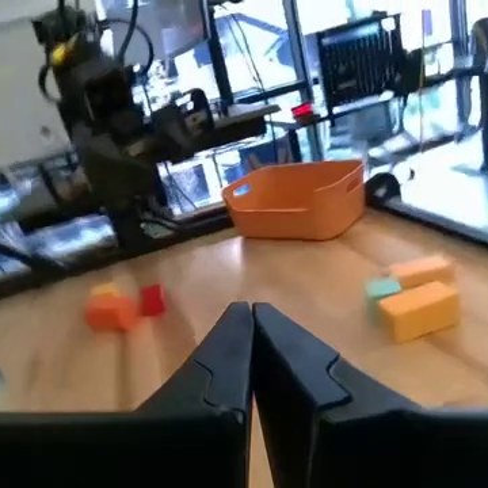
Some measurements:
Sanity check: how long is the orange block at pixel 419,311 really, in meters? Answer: approximately 0.064 m
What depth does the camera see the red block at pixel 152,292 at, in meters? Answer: approximately 0.567 m
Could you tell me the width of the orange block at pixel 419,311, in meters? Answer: approximately 0.038 m
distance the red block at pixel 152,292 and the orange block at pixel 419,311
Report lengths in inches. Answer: approximately 12.6 in
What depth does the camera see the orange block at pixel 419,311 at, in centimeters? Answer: approximately 36.4 cm
